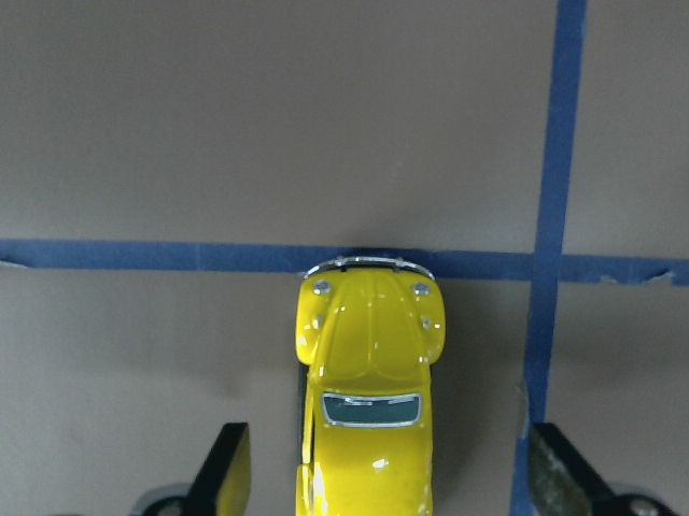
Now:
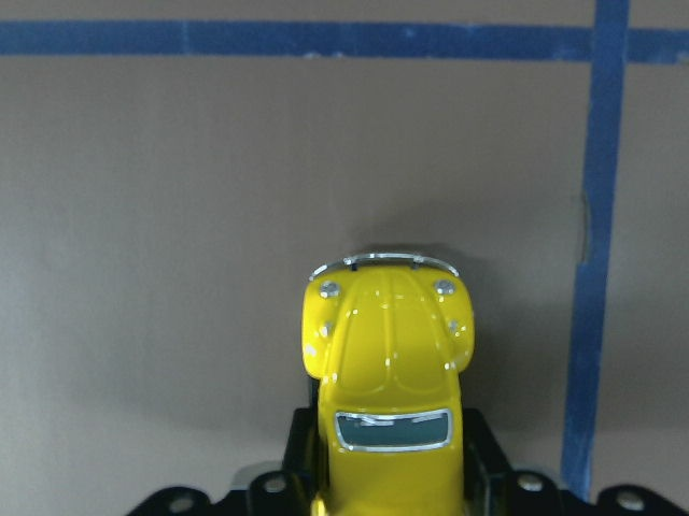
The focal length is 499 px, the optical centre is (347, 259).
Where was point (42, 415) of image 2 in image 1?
out of view
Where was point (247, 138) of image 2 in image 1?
[248, 335]
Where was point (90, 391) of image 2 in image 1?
out of view
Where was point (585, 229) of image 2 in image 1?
[524, 407]
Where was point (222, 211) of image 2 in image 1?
[226, 392]
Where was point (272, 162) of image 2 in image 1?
[269, 354]
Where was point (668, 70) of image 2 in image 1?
[593, 285]
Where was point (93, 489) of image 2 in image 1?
out of view
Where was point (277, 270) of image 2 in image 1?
[271, 439]
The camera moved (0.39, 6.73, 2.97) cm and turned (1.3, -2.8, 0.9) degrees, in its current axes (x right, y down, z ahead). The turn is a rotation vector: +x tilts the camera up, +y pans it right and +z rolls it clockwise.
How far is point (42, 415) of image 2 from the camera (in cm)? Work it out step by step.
Match in image 1: out of view, so can't triangulate
Estimated depth ~ 16.0 cm
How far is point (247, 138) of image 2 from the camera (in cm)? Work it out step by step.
Match in image 1: (248, 335)
Lens distortion: small
Without the rotation = (248, 335) rotated by (-1.3, 2.8, -0.9) degrees = (274, 347)
Disparity in y = 347 - 138 = 209 px
Pixels from centre = 347 - 259 = 88 px
Depth = (focal length * move down - pixels from centre * move ahead) / disparity = (499 * 6.73 - 88 * 2.97) / 209 = (3358.27 - 261.36) / 209 = 3096.91 / 209 = 14.8 cm
